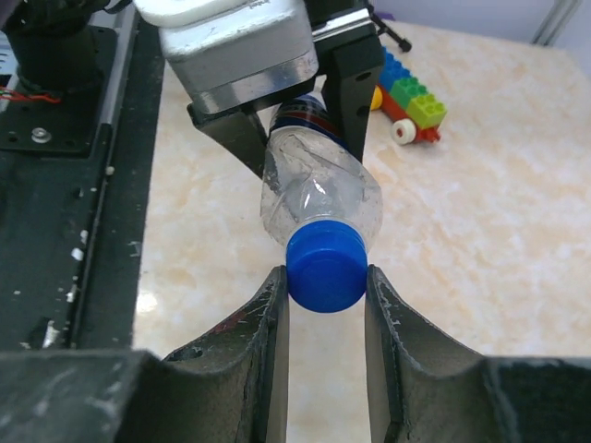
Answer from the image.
Advising a photographer using on-camera flash on two matching objects: which risks being overexposed, the label at pixel (302, 111) or the blue cap at pixel (326, 251)?
the blue cap
If the blue cap at pixel (326, 251) gets picked up only if it is not farther from the camera than the label at pixel (302, 111), does the blue cap at pixel (326, 251) get picked up?
yes
Moving your eyes upward from the bottom of the picture, which do you hit first: the bottle at pixel (320, 203) or the label at pixel (302, 111)?
the bottle
In OpenGL-style texture coordinates with v = 0 at the bottom of the image, which has the greater v, the bottle at pixel (320, 203) or the label at pixel (302, 111)?
the label
